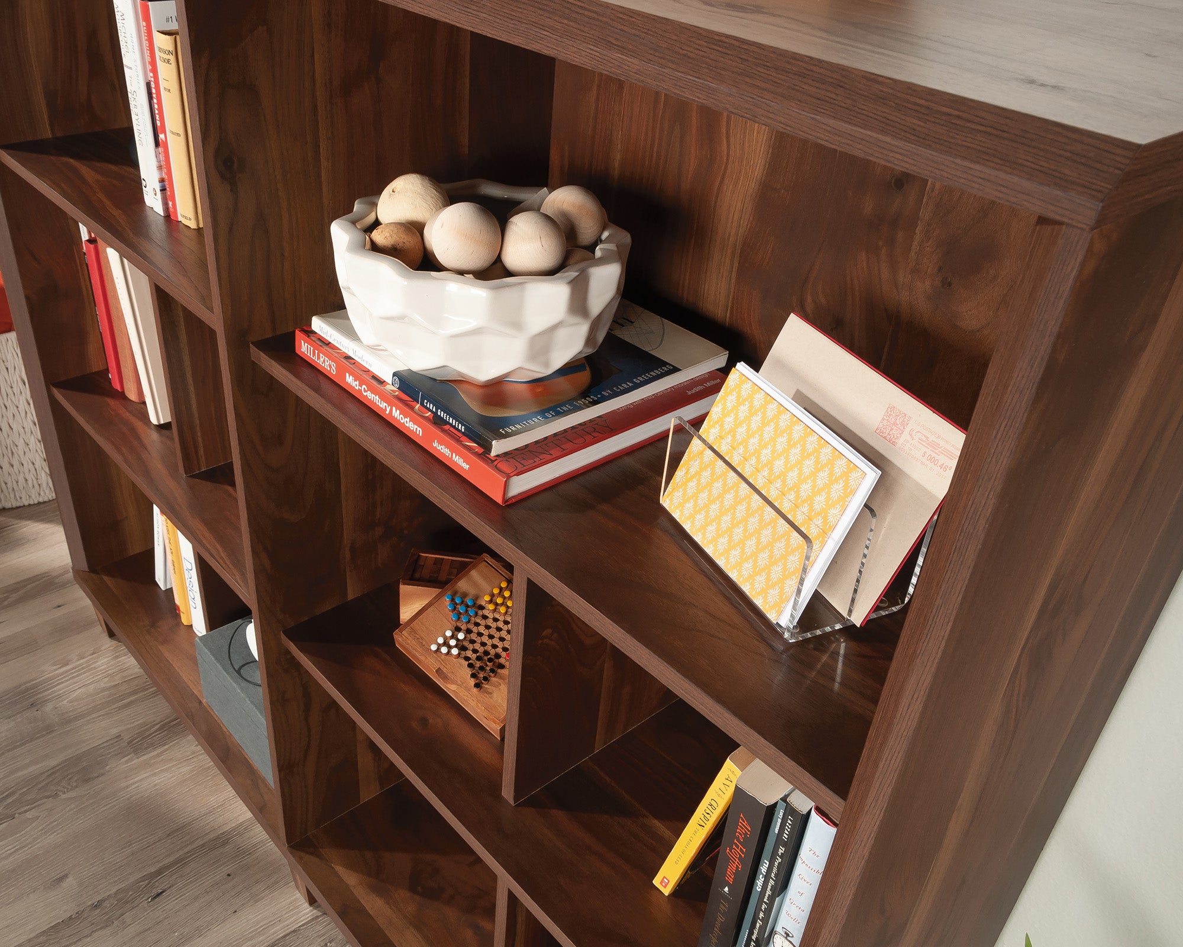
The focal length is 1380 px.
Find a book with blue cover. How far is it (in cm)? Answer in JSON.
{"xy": [550, 395], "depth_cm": 102.3}
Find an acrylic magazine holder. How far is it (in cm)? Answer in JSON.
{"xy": [817, 601], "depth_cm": 90.7}
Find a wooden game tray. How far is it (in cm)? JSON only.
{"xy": [455, 664], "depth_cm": 125.0}
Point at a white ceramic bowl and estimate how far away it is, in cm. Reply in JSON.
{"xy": [478, 305], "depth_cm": 93.8}
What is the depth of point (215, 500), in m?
1.477
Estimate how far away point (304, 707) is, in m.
1.377
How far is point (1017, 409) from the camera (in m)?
0.664
